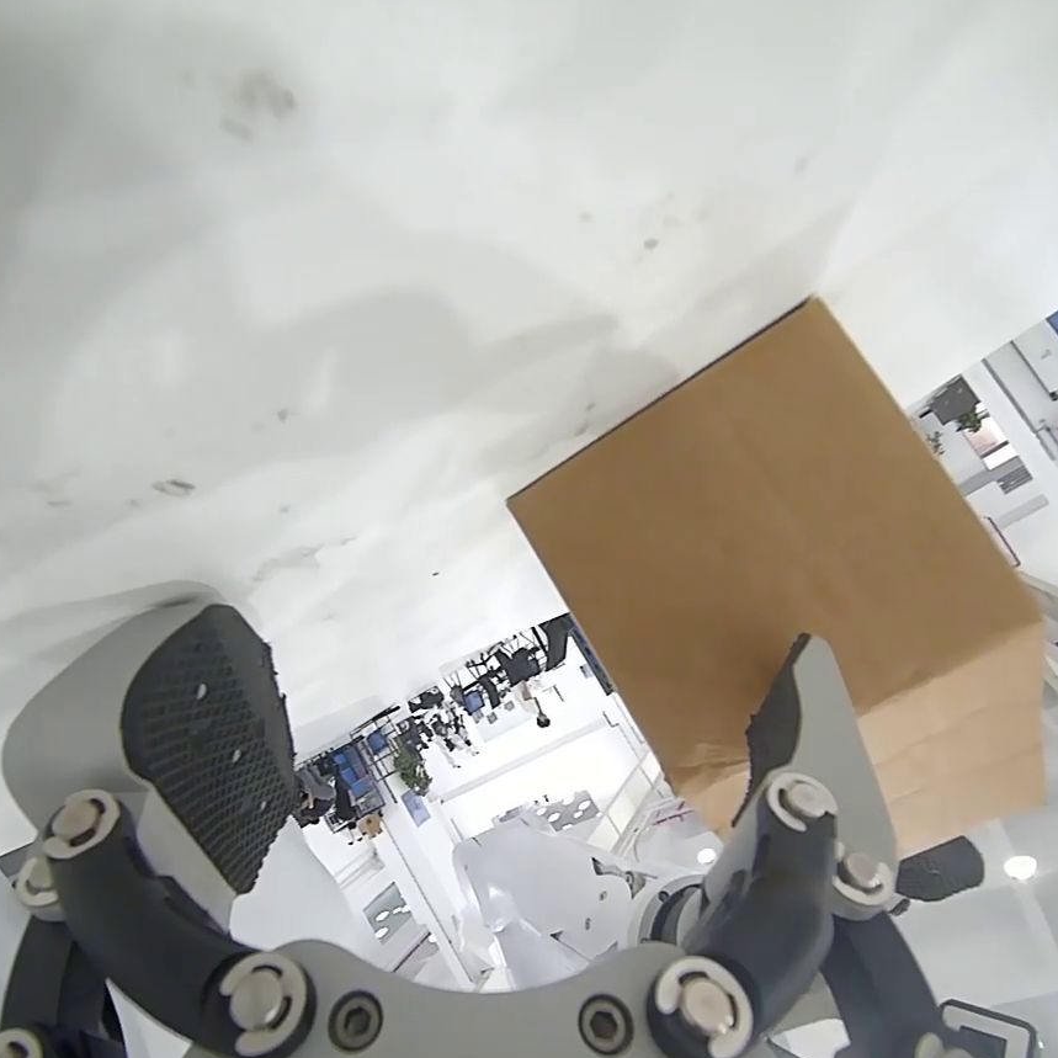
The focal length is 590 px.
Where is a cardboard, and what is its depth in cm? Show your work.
Position in the image: (774, 501)
Endpoints: (646, 735), (976, 518)
Size in the image = sqrt((976 - 646)^2 + (735 - 518)^2) = 395 px
Physical size ≈ 7.9 cm
Distance from the camera = focal length * physical size / size in the image = 590 * 7.9 / 395 = 11.8 cm
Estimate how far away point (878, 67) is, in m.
0.059
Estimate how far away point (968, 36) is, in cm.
6.1
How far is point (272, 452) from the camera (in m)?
0.068
